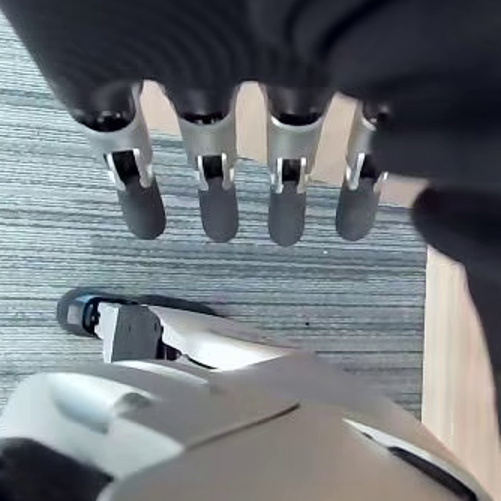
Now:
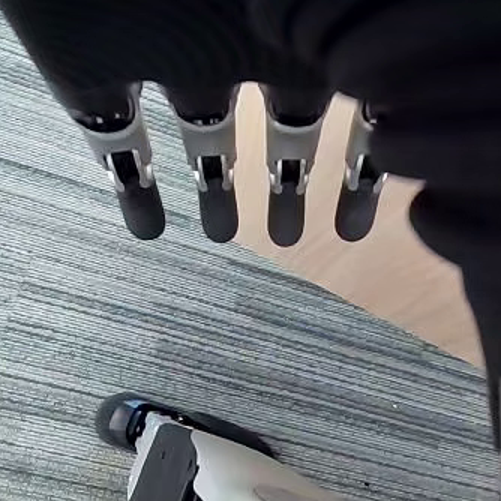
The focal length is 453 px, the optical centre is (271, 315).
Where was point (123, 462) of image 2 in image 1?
[93, 349]
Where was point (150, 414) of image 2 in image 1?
[102, 305]
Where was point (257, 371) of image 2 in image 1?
[192, 247]
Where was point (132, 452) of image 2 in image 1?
[97, 339]
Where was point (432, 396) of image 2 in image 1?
hidden
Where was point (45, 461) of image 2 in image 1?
[26, 361]
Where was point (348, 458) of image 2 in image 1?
[289, 306]
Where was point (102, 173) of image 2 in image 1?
out of view
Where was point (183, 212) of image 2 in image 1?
hidden
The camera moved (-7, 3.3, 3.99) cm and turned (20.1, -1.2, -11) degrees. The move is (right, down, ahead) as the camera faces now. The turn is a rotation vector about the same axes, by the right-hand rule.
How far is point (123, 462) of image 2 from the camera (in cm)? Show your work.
Match in image 1: (93, 349)
Lens distortion: small
Without the rotation = (93, 349) rotated by (-20.1, 1.2, 11) degrees = (71, 480)
Parallax in x = 71 - 123 = -52 px
Pixels from centre = 71 - 271 = -200 px
Depth = (focal length * move right - pixels from centre * move ahead) / parallax = (453 * (-7) - (-200) * 3.99) / (-52) = (-3171 - (-798)) / (-52) = -2373 / (-52) = 45.6 cm
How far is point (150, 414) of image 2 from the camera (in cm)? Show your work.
Match in image 1: (102, 305)
Lens distortion: small
Without the rotation = (102, 305) rotated by (-20.1, 1.2, 11) degrees = (95, 434)
Parallax in x = 95 - 150 = -55 px
Pixels from centre = 95 - 271 = -176 px
Depth = (focal length * move right - pixels from centre * move ahead) / parallax = (453 * (-7) - (-176) * 3.99) / (-55) = (-3171 - (-702.24)) / (-55) = -2468.76 / (-55) = 44.9 cm
